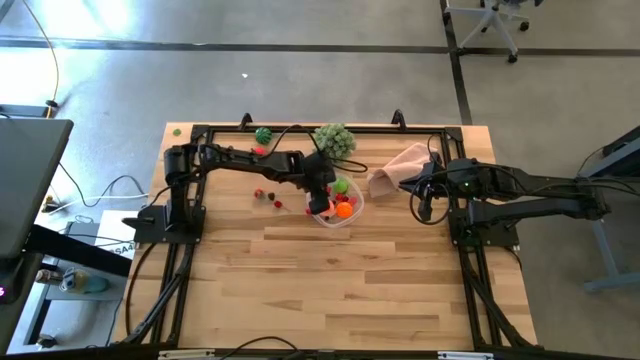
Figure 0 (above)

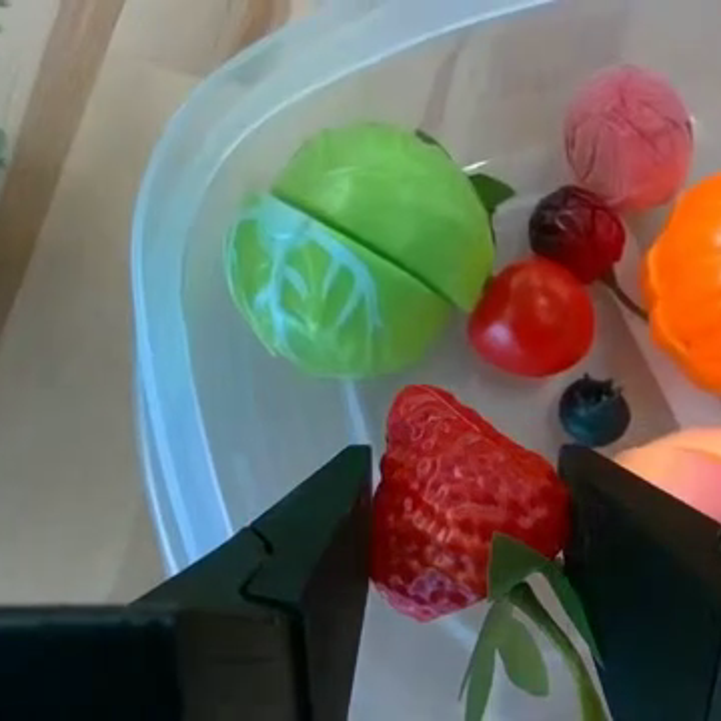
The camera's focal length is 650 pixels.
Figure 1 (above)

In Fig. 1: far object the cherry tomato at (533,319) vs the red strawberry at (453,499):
The cherry tomato.
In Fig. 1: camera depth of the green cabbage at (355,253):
12 cm.
